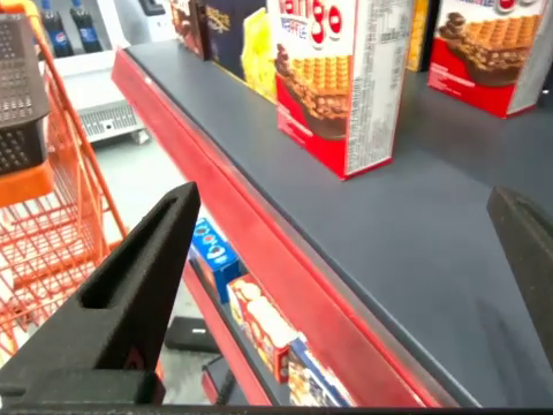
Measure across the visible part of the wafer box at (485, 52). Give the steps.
Physical size ~ 11.3 cm
Edges: (434, 46), (551, 60)
Size in the image = sqrt((551 - 434)**2 + (60 - 46)**2) = 118 px
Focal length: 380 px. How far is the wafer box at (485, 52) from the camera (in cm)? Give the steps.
Distance = focal length * physical size / size in the image = 380 * 11.3 / 118 = 36.4 cm
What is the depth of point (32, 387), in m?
0.059
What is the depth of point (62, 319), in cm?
7.3
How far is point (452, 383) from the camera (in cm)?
16.7
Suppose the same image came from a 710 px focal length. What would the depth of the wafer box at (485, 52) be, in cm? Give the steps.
Distance = focal length * physical size / size in the image = 710 * 11.3 / 118 = 68.0 cm
